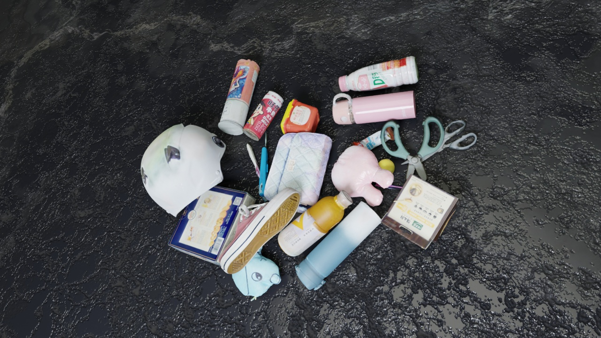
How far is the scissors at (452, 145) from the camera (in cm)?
98.5
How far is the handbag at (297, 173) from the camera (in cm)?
104.8
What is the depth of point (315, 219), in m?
0.93
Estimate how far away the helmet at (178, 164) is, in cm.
110.7
